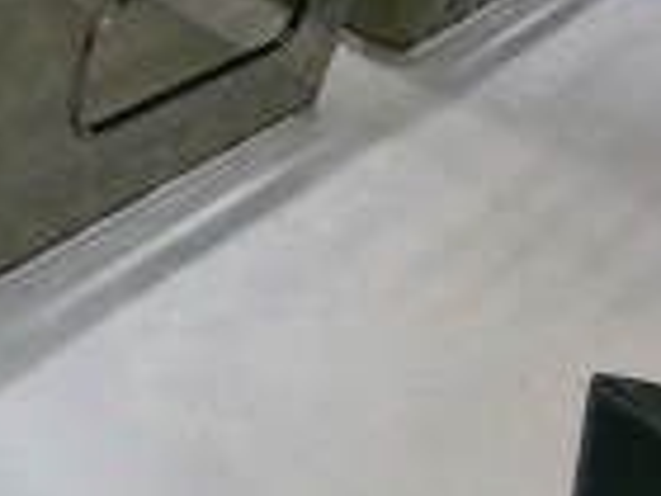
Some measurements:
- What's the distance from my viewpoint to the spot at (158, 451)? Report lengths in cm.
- I'd say 20.2 cm.
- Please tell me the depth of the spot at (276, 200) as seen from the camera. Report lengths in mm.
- I'd say 279 mm.
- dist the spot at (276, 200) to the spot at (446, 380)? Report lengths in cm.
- 6.9 cm or so.
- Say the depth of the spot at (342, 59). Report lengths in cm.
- It's roughly 34.9 cm from the lens.
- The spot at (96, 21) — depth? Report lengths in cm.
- Estimated at 20.2 cm.
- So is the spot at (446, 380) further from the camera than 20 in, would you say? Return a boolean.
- false
